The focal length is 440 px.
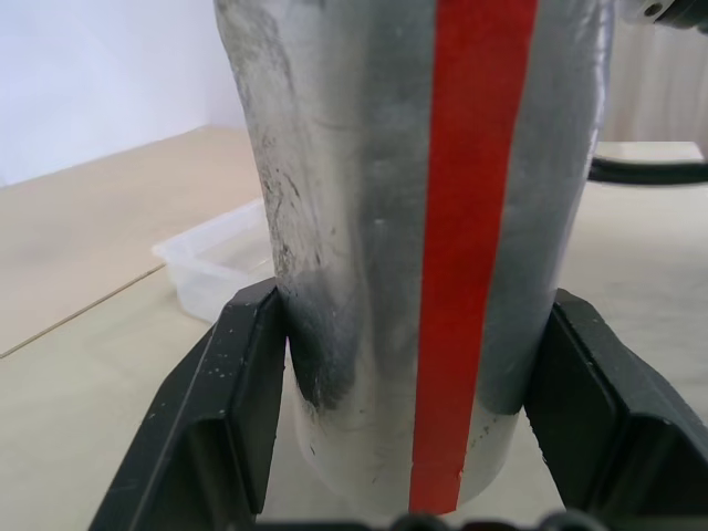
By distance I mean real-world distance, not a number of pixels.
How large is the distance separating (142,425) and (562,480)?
0.07 metres

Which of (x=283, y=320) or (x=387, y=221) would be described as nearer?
(x=387, y=221)

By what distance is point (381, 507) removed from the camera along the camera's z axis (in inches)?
3.60

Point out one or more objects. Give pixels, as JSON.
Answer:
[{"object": "box", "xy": [217, 267]}]

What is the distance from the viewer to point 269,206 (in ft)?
0.25

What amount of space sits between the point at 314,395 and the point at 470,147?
2.14 inches

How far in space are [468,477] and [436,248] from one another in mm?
55

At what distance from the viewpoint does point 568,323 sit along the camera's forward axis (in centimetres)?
7.4

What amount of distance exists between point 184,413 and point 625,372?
0.06 meters

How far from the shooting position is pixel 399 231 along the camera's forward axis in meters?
0.06

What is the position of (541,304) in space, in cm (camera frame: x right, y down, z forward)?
(3.0, 0.6, 7.1)

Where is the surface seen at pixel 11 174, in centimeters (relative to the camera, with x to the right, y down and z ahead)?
(-44.1, -12.0, 55.2)

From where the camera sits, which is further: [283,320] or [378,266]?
[283,320]

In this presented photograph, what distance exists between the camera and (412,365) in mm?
70

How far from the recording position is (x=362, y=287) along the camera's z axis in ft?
0.21

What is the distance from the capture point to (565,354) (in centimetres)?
7.1

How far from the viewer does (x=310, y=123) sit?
5.9 cm

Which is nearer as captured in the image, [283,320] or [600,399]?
[600,399]
